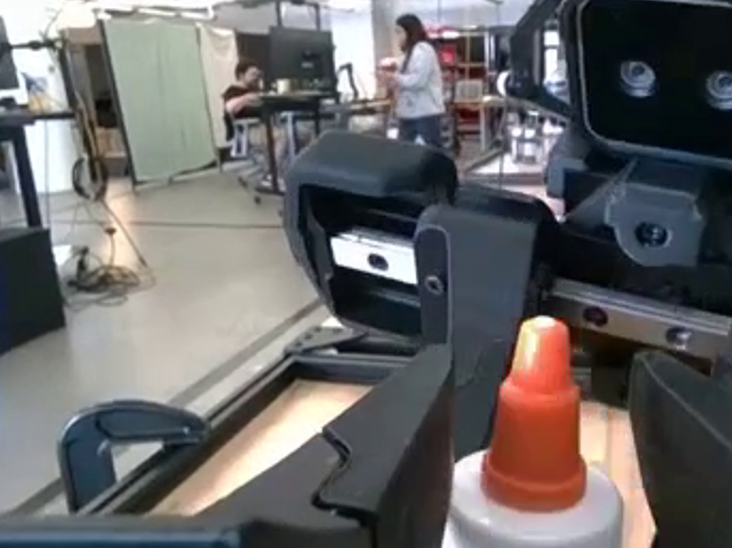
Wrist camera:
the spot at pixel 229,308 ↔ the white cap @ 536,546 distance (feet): 12.3
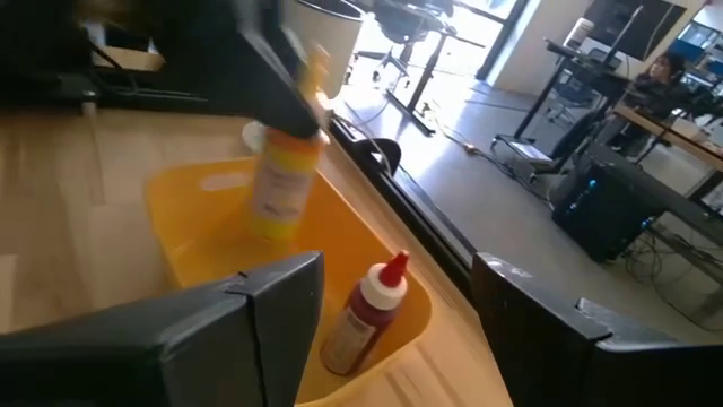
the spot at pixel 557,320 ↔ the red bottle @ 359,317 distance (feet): 0.6
